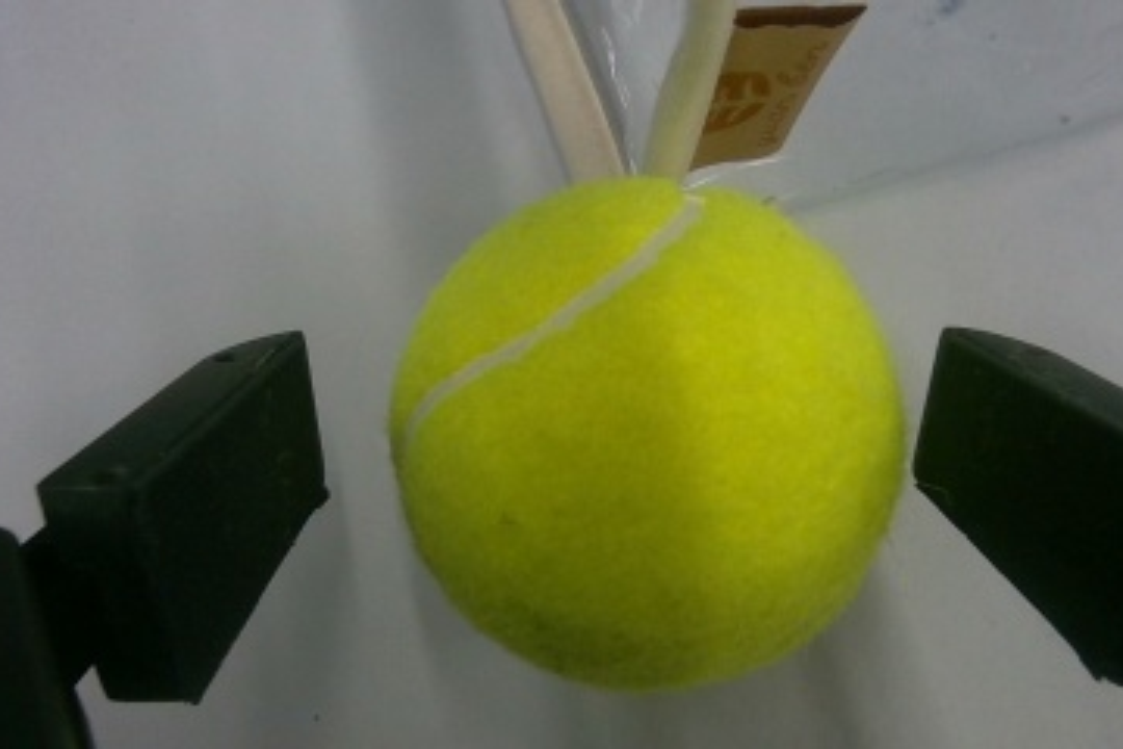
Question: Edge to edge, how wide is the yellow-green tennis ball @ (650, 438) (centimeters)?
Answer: 5.2cm

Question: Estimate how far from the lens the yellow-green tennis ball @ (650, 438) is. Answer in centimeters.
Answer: 6.4cm

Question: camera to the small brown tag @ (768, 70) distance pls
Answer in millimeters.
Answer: 87mm

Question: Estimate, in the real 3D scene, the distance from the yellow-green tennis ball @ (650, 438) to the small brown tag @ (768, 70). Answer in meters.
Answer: 0.054m

